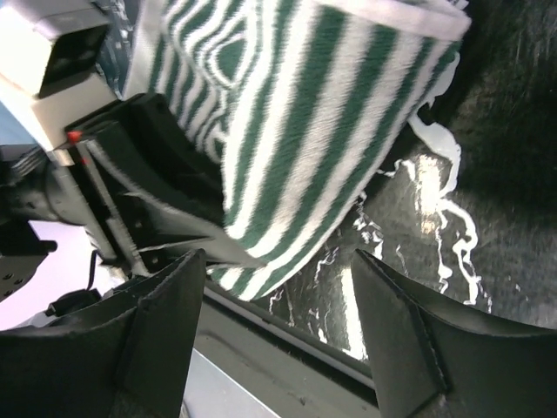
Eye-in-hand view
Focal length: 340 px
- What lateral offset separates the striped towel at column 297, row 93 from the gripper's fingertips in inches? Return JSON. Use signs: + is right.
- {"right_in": 0.3}
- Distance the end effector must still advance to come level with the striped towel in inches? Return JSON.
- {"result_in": 1.6}
